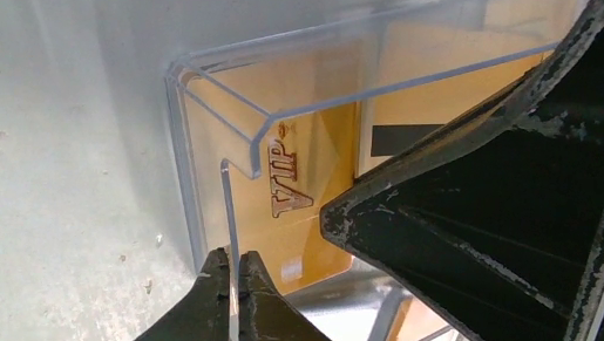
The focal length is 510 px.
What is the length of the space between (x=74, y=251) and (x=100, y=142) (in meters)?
0.038

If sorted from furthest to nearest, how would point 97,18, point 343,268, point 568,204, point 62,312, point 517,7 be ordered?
point 517,7 > point 343,268 > point 62,312 > point 97,18 > point 568,204

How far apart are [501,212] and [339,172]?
0.069 m

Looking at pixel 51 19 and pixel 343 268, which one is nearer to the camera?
pixel 51 19

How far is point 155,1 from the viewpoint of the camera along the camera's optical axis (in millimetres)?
141

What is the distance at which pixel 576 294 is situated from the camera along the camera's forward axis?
0.387ft

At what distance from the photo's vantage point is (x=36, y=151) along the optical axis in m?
0.138

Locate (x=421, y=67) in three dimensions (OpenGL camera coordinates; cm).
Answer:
(4.5, 3.9, -20.2)

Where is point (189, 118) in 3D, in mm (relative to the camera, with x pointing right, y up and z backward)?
(-36, 16, -159)

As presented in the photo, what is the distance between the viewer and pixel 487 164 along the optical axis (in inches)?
4.75

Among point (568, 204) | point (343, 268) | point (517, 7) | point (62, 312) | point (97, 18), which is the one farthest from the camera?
point (517, 7)

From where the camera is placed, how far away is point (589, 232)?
11.2cm

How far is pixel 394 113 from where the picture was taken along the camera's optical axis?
0.202 m

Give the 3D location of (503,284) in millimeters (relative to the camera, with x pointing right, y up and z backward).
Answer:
(50, -28, -130)

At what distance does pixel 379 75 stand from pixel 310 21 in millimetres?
36

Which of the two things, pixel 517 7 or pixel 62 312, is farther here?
pixel 517 7

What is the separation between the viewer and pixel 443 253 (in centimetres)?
14.0

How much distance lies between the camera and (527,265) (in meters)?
0.124

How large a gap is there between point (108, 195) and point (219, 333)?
0.287 ft

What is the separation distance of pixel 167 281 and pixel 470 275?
104 mm

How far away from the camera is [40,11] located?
12.6cm

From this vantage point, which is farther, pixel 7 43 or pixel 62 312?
pixel 62 312

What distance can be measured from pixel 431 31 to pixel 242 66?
3.12 inches
